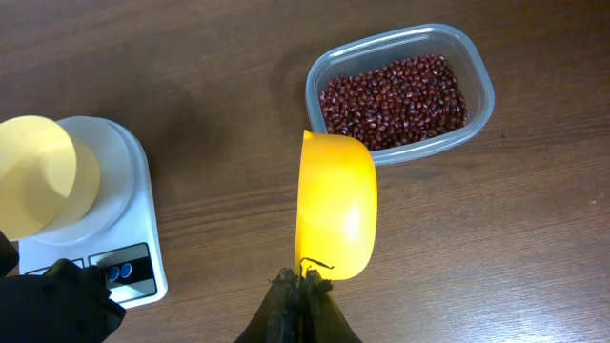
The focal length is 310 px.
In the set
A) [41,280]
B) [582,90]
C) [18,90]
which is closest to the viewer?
[41,280]

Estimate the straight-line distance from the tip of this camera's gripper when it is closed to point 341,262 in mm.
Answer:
16

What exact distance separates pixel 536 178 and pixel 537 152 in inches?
1.11

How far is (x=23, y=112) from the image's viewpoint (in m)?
0.403

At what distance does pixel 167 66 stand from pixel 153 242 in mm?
223

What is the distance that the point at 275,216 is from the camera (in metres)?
0.338

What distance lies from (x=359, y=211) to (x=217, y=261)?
272 mm

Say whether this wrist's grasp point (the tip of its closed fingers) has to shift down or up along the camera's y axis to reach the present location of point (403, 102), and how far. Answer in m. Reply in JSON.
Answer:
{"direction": "up", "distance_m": 0.103}

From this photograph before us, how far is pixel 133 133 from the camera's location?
37.9cm

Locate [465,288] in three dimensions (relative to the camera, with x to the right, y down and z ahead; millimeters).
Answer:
(161, 116, 303)

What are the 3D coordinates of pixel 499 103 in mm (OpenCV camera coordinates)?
(219, -75, 341)

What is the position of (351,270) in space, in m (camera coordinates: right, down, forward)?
(0.016, 0.033, 0.104)

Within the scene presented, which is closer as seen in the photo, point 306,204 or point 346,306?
point 306,204

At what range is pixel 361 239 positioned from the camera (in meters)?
0.101

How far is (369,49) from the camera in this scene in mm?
296

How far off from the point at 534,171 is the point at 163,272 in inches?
15.91

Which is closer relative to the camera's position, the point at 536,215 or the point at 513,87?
the point at 536,215

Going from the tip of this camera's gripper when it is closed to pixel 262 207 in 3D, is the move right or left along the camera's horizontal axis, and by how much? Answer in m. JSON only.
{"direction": "left", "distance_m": 0.044}

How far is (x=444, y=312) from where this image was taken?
0.300 meters

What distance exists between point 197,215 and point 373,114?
21.9 cm

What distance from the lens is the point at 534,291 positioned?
0.297 m

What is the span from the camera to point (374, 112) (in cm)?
30.6

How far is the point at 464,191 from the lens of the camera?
0.323 meters

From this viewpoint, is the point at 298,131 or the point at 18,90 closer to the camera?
the point at 298,131

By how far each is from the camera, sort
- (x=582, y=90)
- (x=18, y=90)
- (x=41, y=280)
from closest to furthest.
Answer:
(x=41, y=280)
(x=582, y=90)
(x=18, y=90)

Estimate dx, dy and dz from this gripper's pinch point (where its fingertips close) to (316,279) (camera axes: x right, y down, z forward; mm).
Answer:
(4, -6, -12)

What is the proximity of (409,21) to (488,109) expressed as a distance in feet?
0.566
